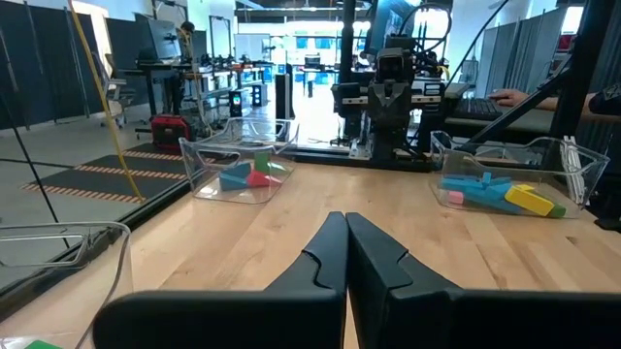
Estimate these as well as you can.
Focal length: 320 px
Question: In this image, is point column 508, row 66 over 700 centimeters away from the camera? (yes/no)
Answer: no

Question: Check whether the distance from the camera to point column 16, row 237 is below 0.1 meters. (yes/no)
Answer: no

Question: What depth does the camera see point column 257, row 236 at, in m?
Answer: about 0.459 meters

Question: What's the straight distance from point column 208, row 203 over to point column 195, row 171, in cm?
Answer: about 6.1 centimeters

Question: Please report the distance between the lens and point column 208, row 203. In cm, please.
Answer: about 55.9 centimeters

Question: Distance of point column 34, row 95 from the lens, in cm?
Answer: about 414.7 centimeters

